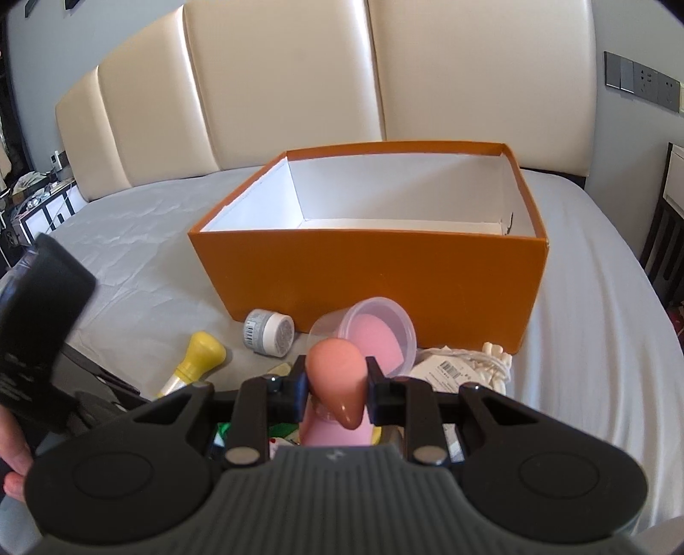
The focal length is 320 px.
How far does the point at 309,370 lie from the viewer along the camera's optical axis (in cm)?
11.5

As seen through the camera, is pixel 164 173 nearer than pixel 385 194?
No

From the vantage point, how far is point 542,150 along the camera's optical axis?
20.07 inches

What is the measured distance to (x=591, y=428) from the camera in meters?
0.16

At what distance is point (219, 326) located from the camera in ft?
1.09

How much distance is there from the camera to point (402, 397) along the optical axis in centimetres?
9.3

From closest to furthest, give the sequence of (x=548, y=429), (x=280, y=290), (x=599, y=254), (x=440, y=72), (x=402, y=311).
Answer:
1. (x=548, y=429)
2. (x=402, y=311)
3. (x=280, y=290)
4. (x=599, y=254)
5. (x=440, y=72)

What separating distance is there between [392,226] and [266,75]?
49.2 centimetres

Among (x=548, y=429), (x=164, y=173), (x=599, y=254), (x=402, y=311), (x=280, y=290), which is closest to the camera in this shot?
(x=548, y=429)

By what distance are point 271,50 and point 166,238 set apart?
467 millimetres

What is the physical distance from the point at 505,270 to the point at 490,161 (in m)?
0.21

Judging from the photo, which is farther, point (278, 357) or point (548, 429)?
point (278, 357)

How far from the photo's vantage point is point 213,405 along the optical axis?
0.08 m

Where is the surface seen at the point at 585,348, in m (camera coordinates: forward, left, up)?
(0.215, -0.218, -0.055)

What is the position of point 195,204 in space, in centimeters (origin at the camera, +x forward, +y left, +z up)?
(65.8, 32.5, 18.8)

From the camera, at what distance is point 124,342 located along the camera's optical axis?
33.3cm

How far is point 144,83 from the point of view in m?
0.67

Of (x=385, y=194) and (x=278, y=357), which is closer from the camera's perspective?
(x=278, y=357)

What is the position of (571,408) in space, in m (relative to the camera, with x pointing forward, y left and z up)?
(0.181, -0.177, -0.092)

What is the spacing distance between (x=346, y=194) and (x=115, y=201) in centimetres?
94.6

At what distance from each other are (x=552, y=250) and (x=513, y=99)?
1.142 ft

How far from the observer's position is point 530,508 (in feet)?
0.12

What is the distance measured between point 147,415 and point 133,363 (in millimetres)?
306
